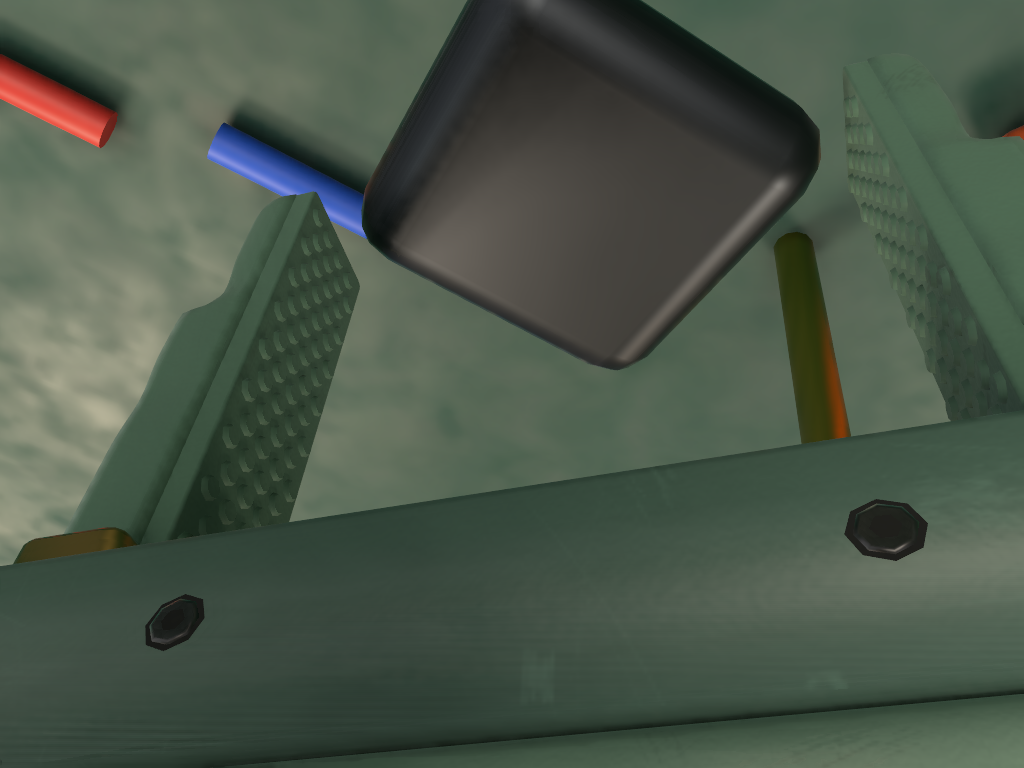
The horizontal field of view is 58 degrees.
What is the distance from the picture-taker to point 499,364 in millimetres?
448

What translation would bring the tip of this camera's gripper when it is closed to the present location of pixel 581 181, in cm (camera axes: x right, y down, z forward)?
(0.0, 0.2, -1.1)

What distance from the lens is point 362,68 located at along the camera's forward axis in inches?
13.87

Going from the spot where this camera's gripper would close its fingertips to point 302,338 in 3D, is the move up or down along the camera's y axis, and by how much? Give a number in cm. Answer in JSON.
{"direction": "down", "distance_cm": 2.5}

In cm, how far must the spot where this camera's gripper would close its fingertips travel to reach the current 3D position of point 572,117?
1.9

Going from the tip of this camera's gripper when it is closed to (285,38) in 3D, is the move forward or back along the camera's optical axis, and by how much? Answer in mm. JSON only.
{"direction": "forward", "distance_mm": 199}

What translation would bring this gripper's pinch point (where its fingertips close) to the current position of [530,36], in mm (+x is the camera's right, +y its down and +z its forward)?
(-8, -15, -25)

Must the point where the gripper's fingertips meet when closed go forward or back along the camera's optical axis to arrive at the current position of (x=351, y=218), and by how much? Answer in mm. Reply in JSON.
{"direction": "forward", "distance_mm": 232}

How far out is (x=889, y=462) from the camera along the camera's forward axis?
2.44 inches

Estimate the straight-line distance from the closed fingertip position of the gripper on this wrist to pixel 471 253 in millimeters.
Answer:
20

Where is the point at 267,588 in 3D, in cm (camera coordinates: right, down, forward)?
(-1.8, 1.5, 6.9)

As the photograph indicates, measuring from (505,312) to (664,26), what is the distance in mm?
53

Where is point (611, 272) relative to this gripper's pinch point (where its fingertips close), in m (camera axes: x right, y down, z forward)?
(0.005, 0.014, 0.000)

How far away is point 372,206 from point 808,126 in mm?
68

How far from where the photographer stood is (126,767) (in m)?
0.062

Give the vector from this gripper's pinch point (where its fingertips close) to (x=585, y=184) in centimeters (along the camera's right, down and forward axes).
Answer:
(0.1, 0.2, -1.1)

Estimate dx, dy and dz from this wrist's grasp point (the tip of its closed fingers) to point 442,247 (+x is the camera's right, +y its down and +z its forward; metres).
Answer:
(-0.022, 0.010, 0.000)

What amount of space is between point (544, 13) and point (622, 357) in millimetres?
61

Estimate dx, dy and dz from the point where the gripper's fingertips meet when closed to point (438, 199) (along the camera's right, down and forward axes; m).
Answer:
(-0.022, 0.003, -0.006)

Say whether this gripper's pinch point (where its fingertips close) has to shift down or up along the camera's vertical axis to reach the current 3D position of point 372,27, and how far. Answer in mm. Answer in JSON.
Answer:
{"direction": "up", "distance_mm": 99}
